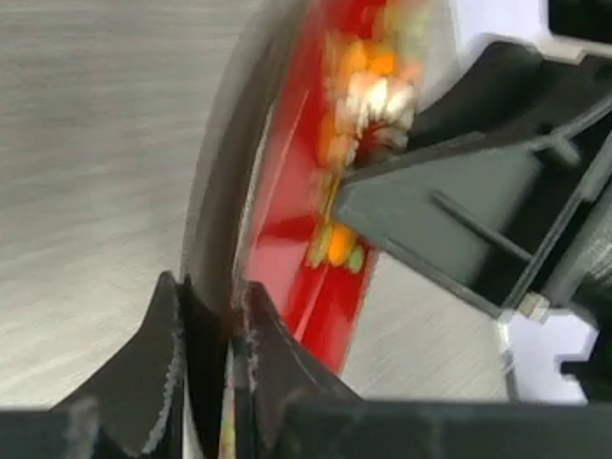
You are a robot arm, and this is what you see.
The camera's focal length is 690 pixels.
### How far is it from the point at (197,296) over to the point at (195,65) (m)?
Best guess: 0.306 m.

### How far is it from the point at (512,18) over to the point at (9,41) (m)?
Best guess: 0.580 m.

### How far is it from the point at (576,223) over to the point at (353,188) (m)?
Best guess: 0.093 m.

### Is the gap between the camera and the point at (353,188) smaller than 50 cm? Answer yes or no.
yes

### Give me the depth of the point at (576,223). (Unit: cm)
25.3 cm, roughly.

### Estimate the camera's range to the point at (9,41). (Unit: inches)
12.3 in, roughly.

